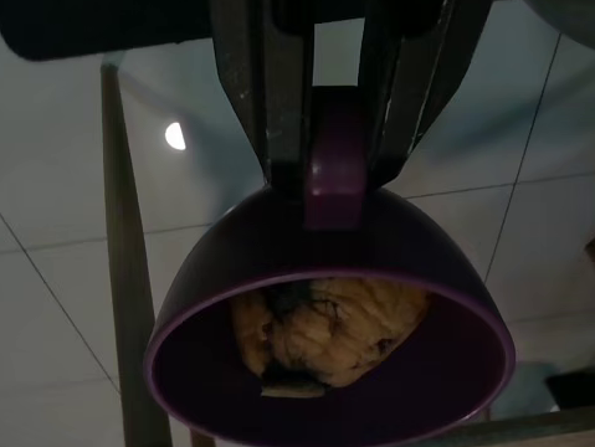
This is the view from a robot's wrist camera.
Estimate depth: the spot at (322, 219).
It's roughly 9.5 centimeters from the lens.
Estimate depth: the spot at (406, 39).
Looks like 6.9 centimeters.
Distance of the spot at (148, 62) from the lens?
Roughly 82.2 centimeters from the viewpoint.
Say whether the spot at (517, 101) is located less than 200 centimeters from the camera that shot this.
Yes
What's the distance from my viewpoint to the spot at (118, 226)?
Depth: 61.5 centimeters.
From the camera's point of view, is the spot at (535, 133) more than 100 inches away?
No
